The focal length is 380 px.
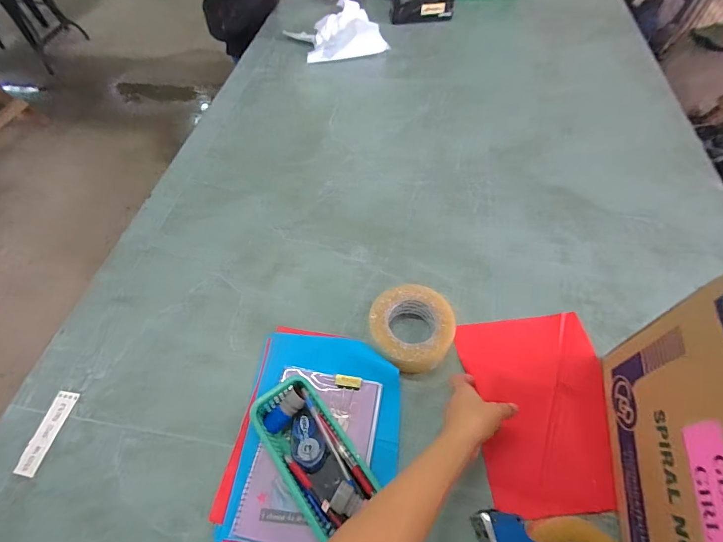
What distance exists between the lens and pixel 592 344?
0.616m

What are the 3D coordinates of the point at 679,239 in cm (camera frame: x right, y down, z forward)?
(62.4, -6.2, 74.8)

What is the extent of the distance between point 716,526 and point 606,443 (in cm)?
18.5

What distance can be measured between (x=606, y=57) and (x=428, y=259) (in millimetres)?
1000

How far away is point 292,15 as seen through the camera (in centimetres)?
136.0

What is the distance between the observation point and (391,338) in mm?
576

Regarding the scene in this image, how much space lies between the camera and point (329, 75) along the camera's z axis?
1.143m

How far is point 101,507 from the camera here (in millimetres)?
511

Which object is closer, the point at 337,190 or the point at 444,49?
the point at 337,190

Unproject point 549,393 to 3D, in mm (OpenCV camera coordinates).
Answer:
(282, 183, 572)

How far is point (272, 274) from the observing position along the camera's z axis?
70.5 centimetres

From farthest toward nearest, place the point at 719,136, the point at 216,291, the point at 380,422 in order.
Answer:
the point at 719,136 > the point at 216,291 > the point at 380,422

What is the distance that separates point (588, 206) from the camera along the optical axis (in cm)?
80.4

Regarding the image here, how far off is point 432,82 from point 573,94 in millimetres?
377

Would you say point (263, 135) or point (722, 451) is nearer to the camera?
point (722, 451)

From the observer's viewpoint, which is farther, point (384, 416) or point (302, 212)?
point (302, 212)

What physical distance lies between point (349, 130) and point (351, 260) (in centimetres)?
42.4

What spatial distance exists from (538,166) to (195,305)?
0.791 m

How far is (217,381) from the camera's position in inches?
23.67

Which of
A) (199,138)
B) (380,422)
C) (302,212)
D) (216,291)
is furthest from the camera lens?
(199,138)

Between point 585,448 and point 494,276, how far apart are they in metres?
0.299

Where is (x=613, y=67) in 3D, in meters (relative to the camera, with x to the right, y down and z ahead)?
(0.744, -0.601, 1.111)

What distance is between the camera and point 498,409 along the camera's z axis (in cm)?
46.3
